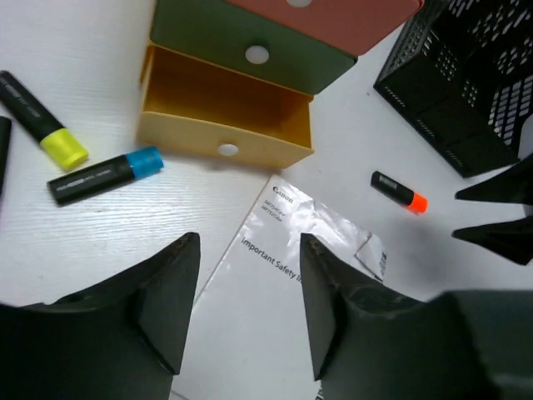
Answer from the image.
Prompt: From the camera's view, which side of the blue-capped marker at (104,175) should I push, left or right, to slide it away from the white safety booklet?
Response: Right.

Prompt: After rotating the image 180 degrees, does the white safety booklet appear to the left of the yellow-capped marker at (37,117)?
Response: Yes.

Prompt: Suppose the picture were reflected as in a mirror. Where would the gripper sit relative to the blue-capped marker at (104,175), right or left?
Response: Left.

